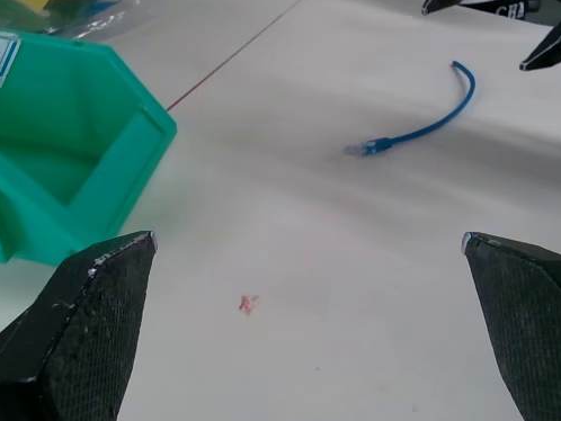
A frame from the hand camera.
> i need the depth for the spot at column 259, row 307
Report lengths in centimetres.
23.2
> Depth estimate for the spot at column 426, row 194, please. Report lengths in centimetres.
31.8
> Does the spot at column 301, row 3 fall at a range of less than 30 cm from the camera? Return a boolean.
false
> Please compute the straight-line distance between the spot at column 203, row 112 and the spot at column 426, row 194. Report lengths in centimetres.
18.8
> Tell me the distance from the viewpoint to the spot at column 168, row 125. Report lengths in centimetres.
28.0
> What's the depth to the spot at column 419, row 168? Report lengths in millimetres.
340
